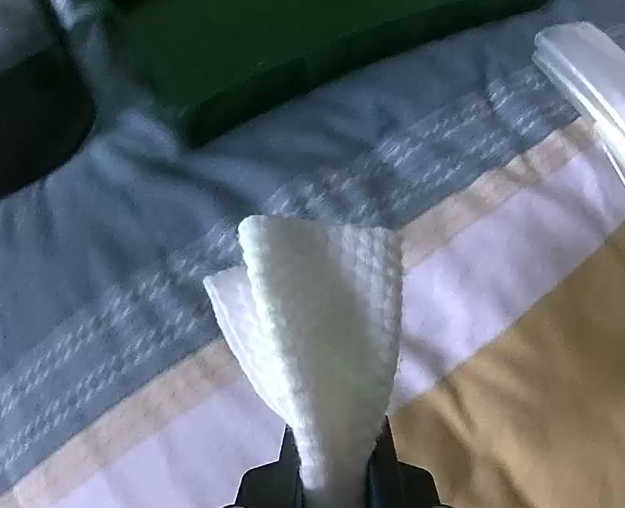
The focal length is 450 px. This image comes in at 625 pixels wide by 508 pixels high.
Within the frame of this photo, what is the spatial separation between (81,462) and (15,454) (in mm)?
41

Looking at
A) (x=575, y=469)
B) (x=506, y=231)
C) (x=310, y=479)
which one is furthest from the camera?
(x=506, y=231)

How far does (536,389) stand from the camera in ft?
0.653

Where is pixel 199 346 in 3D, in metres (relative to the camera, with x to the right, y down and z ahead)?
(-0.053, 0.042, 0.202)

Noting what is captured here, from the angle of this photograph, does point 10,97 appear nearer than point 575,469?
No

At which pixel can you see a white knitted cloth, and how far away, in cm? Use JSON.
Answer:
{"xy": [323, 320], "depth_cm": 10.3}

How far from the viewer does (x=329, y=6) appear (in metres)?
0.292

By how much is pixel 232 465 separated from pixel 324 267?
0.123 m

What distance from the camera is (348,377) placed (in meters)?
0.099

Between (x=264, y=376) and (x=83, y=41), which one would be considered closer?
(x=264, y=376)

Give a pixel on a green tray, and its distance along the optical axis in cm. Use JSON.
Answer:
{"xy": [329, 12], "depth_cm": 28.8}

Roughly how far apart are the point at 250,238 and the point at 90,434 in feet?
0.484

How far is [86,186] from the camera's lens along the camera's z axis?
0.236 metres

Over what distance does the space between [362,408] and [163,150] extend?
0.650 ft

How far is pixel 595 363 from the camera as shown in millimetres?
204

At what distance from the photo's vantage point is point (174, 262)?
21.8cm

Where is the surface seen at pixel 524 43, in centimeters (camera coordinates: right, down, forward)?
(15.3, -16.3, 28.7)

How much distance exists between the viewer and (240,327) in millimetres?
107

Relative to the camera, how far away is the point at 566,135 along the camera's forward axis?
25.8cm
